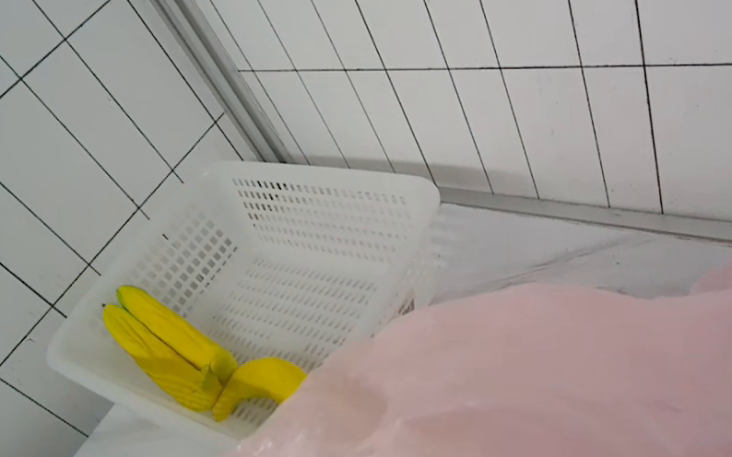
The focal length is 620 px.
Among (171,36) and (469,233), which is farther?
(171,36)

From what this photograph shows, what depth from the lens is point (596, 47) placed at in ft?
1.60

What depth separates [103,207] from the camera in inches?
29.24

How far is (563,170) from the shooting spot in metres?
0.60

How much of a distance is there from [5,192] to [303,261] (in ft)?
0.96

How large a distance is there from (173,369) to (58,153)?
0.26m

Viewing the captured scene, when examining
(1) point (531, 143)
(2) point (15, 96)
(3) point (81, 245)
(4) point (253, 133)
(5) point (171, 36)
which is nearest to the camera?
(1) point (531, 143)

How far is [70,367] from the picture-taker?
59.1cm

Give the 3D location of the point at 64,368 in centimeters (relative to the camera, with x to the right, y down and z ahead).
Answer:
(-26.6, 12.1, 59.4)

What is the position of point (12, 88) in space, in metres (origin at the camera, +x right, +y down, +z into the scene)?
(-0.336, -0.122, 0.670)

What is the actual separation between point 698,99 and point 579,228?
15.2cm

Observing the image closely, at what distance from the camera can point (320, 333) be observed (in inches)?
24.70

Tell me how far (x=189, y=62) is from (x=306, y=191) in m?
0.26

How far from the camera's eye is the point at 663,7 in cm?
43.3

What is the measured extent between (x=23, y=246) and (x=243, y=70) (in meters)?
0.30

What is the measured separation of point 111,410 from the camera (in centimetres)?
70.3

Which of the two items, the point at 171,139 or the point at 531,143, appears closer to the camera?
the point at 531,143

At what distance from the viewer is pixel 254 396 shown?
0.59m

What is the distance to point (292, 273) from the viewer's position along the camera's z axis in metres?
0.71

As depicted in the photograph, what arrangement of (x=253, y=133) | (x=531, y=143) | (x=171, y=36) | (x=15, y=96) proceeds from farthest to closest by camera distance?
(x=253, y=133) → (x=171, y=36) → (x=15, y=96) → (x=531, y=143)

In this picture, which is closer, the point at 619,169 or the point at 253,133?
the point at 619,169

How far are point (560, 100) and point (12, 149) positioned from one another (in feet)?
1.75

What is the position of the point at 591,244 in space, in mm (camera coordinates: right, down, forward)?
(208, 15, 546)
